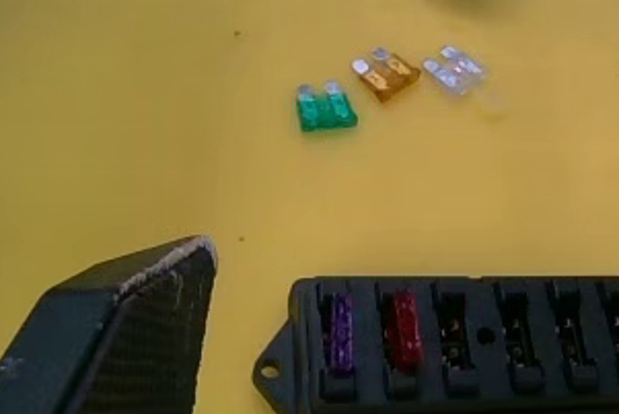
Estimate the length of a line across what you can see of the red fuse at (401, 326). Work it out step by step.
True size ~ 2.0 cm
Edge pixels: (396, 292), (408, 374)
Size in pixels = sqrt((408 - 396)**2 + (374 - 292)**2) = 83 px
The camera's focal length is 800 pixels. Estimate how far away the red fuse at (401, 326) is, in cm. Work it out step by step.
Distance from the camera = focal length * true size / size in pixels = 800 * 2.0 / 83 = 19.3 cm
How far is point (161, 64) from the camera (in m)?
0.250
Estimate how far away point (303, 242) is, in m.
0.229
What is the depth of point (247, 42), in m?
0.261
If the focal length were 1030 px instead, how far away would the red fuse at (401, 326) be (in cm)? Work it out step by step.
Distance from the camera = focal length * true size / size in pixels = 1030 * 2.0 / 83 = 24.8 cm
